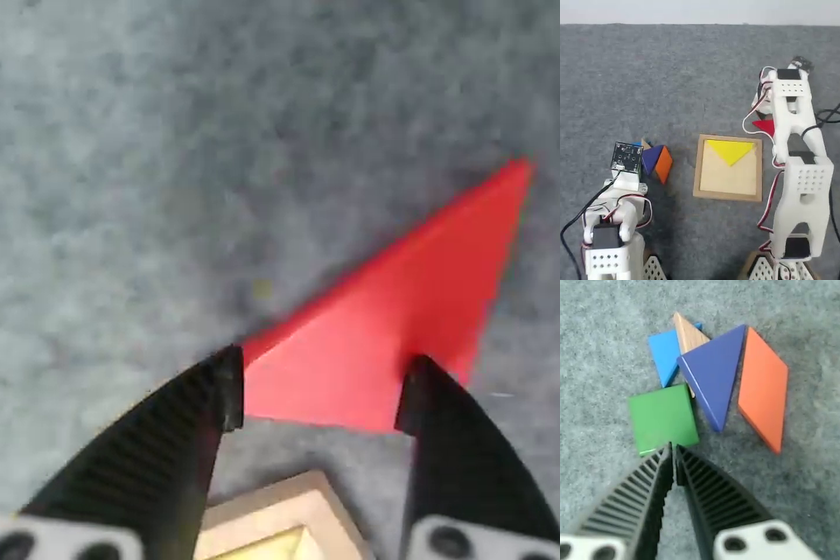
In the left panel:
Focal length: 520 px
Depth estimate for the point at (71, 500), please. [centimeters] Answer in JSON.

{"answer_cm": 8.1}

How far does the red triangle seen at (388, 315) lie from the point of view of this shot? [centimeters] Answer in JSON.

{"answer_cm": 12.0}

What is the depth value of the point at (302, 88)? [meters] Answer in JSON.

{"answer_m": 0.109}

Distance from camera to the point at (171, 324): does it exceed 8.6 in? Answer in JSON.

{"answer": false}

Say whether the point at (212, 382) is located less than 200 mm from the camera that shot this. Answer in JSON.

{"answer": true}

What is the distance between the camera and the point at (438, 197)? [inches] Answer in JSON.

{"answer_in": 4.5}

